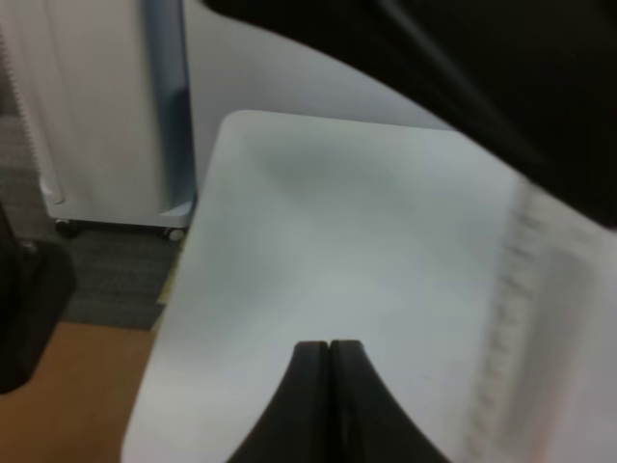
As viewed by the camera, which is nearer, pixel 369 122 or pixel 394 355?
pixel 394 355

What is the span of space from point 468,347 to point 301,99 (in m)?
0.350

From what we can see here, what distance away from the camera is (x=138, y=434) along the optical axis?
1.078 ft

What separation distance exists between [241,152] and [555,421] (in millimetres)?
325

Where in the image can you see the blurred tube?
[526,318]

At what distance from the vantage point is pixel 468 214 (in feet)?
1.622

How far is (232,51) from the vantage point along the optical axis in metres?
0.629

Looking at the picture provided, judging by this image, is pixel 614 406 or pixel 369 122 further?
pixel 369 122

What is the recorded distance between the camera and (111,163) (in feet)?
3.707

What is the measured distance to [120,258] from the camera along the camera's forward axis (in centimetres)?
127.7

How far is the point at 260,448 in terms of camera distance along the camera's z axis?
0.079m

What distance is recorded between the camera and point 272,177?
500 mm

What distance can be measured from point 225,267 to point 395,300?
0.126m

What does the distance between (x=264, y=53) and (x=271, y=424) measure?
57.9 cm

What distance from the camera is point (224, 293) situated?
1.329 ft

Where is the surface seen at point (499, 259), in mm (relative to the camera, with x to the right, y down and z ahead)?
(153, 19, 461)

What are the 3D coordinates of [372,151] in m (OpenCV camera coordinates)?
(0.062, -0.078, 0.542)

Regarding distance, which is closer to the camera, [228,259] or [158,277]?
[228,259]
